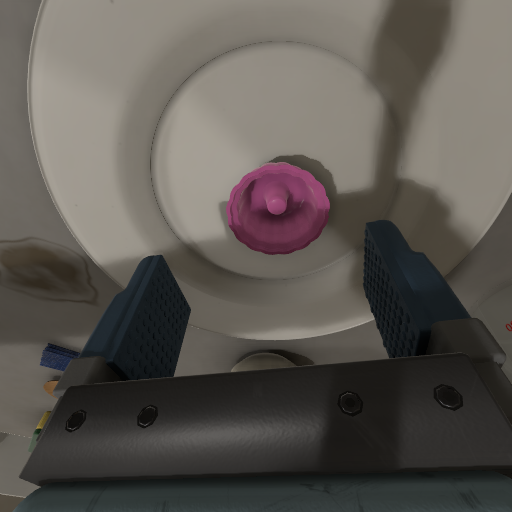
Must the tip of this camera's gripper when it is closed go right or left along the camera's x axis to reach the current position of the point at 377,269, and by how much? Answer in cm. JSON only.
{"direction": "right", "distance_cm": 3.9}

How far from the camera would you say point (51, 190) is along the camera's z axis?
0.557 feet

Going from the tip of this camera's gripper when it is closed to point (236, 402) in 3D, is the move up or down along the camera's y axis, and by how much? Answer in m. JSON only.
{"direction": "down", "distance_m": 0.024}

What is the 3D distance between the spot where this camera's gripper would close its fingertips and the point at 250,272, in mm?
102

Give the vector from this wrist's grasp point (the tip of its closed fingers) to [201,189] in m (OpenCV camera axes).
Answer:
(-0.040, -0.051, 0.056)

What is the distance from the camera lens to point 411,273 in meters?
0.086

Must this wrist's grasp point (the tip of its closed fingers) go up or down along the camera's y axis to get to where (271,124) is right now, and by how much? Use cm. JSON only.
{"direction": "up", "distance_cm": 8.1}

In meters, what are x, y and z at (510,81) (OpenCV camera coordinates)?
(0.116, -0.079, 0.130)

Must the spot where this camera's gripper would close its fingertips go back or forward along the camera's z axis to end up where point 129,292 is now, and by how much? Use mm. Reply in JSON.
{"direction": "back", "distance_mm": 23}

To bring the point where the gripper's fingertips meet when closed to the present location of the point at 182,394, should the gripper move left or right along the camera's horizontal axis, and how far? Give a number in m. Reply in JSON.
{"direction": "left", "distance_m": 0.021}

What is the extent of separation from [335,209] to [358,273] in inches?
2.18

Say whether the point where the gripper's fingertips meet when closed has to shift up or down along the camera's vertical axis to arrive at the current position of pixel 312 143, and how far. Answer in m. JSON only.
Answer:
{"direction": "up", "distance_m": 0.073}

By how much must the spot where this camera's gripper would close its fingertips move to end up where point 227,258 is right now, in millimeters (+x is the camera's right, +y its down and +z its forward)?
(-27, -5, 92)

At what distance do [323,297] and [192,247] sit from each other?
0.362ft

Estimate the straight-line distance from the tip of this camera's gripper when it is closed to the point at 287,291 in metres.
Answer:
0.108

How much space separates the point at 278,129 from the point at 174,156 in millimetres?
64

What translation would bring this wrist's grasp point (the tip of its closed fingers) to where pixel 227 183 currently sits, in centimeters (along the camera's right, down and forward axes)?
(-2.3, -5.4, 5.3)

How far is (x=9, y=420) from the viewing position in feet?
1.488

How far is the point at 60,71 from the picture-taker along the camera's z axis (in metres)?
0.132

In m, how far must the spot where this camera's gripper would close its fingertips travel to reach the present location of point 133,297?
0.057
